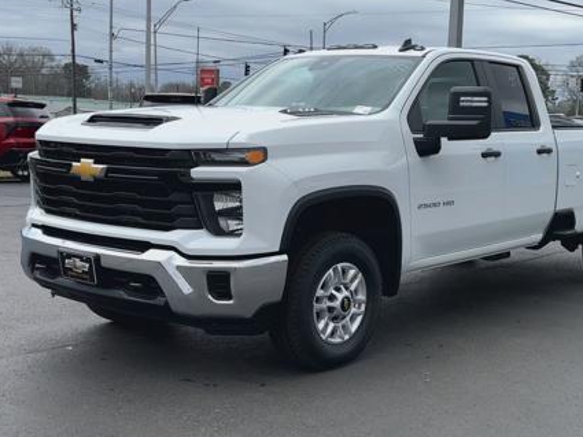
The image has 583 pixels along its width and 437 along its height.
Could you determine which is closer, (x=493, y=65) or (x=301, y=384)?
(x=301, y=384)

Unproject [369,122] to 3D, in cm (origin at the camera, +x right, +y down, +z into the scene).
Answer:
(48, -60, 509)

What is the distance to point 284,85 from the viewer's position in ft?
20.2

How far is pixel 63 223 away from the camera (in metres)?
5.02

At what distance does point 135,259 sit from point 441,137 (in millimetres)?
2148

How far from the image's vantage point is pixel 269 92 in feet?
20.2

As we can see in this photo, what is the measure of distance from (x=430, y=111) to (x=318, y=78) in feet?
2.83

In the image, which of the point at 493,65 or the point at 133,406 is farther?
the point at 493,65

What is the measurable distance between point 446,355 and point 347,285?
3.17ft

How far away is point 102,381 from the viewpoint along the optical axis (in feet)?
16.1

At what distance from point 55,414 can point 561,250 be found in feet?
24.0

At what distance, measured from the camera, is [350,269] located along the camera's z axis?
5.06 meters

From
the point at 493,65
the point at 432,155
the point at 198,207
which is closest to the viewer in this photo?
the point at 198,207

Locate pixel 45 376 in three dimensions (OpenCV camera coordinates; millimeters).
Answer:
(-1457, 938, 5025)

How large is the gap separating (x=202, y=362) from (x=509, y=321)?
101 inches

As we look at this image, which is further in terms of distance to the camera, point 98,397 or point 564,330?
point 564,330

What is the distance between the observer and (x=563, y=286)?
7811 mm

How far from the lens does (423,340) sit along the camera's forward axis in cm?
587

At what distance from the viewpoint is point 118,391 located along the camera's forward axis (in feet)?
15.6

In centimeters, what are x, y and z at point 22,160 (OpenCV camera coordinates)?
(-581, -125, 1829)

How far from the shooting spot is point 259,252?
4467 millimetres

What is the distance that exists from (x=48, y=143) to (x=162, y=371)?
1559 millimetres

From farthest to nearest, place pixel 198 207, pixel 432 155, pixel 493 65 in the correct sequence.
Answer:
pixel 493 65 > pixel 432 155 > pixel 198 207
